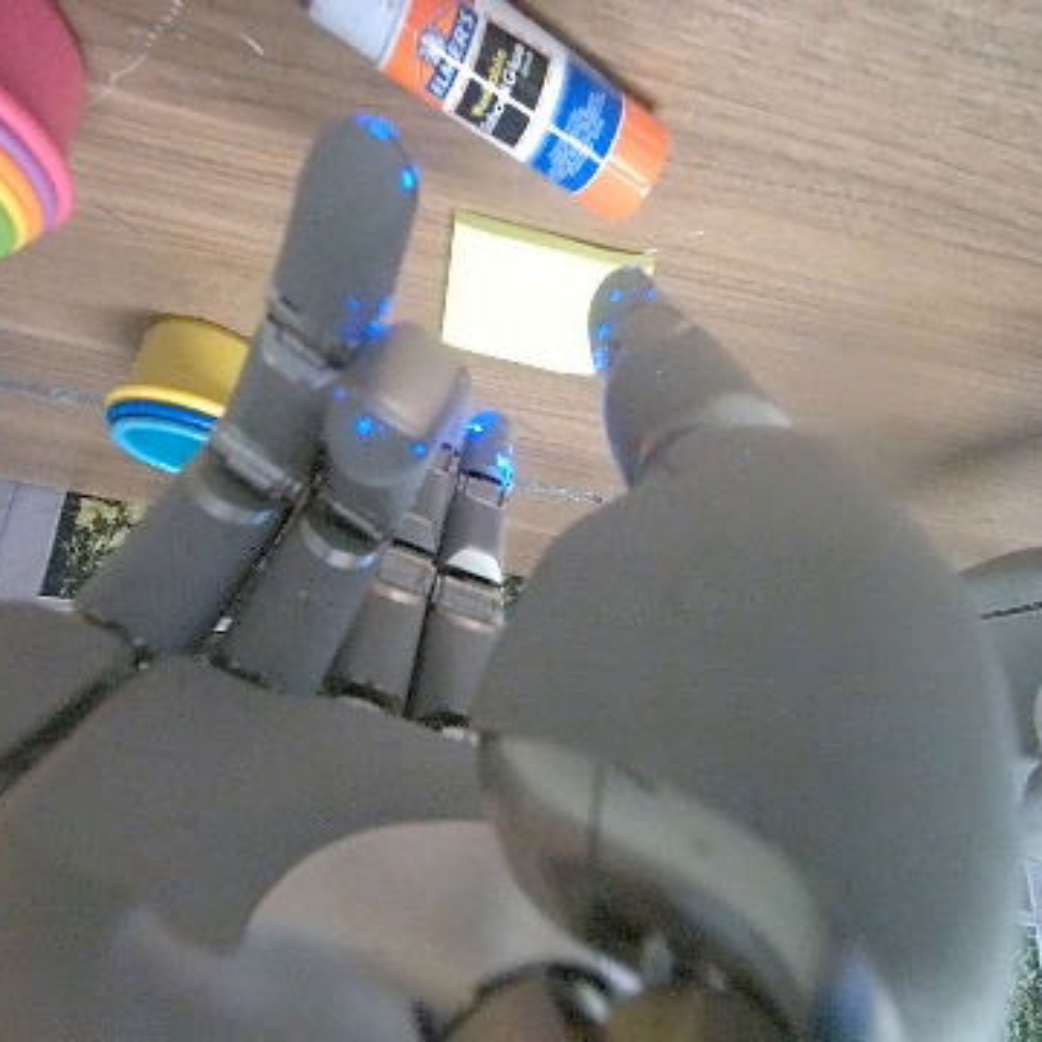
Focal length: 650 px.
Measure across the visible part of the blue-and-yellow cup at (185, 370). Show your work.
Real size ≈ 8.2 cm
Edges: (134, 455), (214, 324)
Size in pixels = sqrt((214 - 134)^2 + (455 - 324)^2) = 153 px
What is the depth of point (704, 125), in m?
0.190
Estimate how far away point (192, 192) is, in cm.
25.0
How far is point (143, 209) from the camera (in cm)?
26.4
